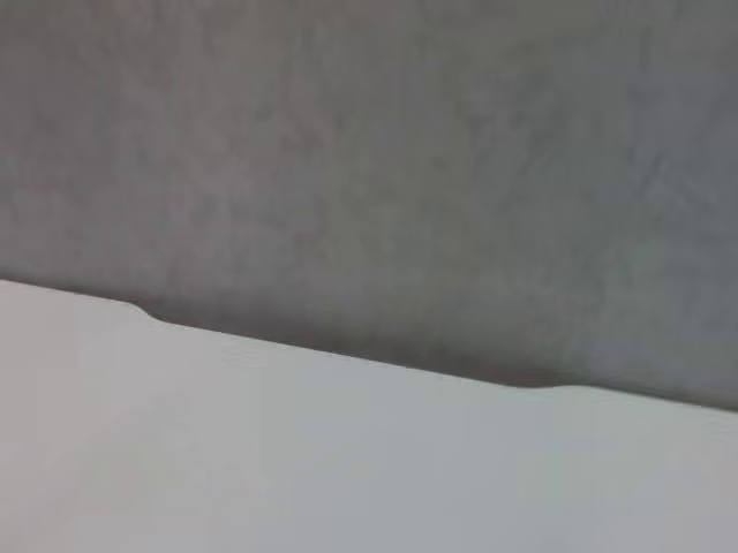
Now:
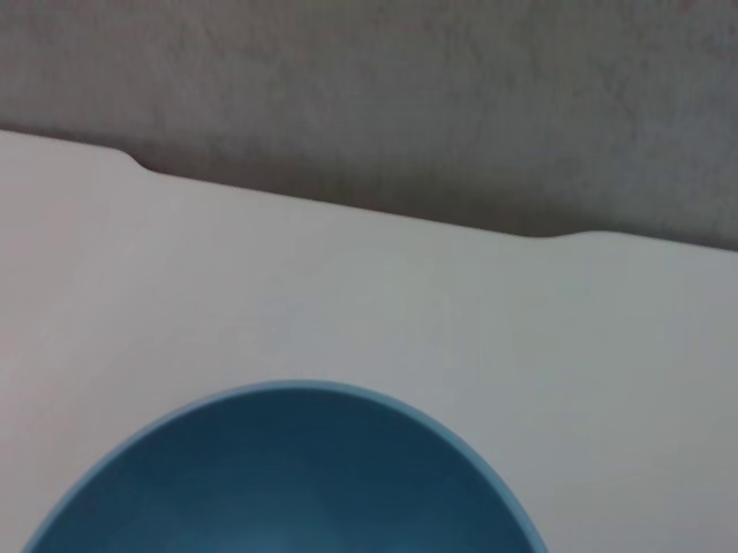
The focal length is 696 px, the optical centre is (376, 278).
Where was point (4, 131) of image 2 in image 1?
[18, 284]
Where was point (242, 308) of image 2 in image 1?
[247, 435]
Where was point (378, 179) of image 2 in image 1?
[373, 333]
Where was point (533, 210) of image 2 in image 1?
[515, 365]
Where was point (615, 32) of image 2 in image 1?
[582, 210]
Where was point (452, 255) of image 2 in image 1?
[444, 398]
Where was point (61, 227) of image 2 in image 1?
[71, 363]
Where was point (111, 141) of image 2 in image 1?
[121, 296]
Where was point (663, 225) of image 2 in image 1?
[634, 382]
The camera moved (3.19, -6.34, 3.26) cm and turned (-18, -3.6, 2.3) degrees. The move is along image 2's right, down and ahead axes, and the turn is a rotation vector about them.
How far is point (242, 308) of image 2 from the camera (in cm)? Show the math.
Match in image 1: (247, 435)
Lens distortion: small
Without the rotation = (247, 435) rotated by (18, 3.6, -2.3) degrees = (296, 217)
Disparity in y = 217 - 308 = -91 px
Pixels from centre = 217 - 278 = -61 px
Depth = (focal length × move down - pixels from centre × move ahead) / disparity = (696 × (-6.34) - (-61) × 3.26) / (-91) = (-4412.64 - (-198.86)) / (-91) = -4213.78 / (-91) = 46.3 cm
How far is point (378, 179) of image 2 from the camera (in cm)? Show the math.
Match in image 1: (373, 333)
Lens distortion: small
Without the rotation = (373, 333) rotated by (18, 3.6, -2.3) degrees = (415, 110)
Disparity in y = 110 - 179 = -69 px
Pixels from centre = 110 - 278 = -168 px
Depth = (focal length × move down - pixels from centre × move ahead) / disparity = (696 × (-6.34) - (-168) × 3.26) / (-69) = (-4412.64 - (-547.68)) / (-69) = -3864.96 / (-69) = 56.0 cm
